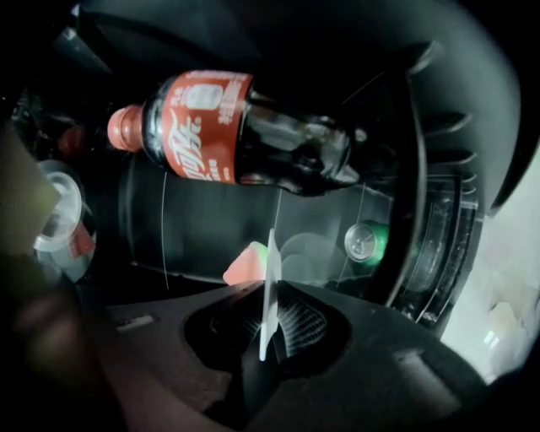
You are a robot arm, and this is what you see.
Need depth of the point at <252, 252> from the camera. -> roughly 13.4 cm
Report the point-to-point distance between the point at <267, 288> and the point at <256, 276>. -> roughly 3.4 cm
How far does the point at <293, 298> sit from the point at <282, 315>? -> roughly 3.3 cm
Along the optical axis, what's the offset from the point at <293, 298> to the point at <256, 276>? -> roughly 5.0 cm
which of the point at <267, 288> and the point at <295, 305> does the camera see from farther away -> the point at <267, 288>
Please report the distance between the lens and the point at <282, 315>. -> roughly 9.1 cm
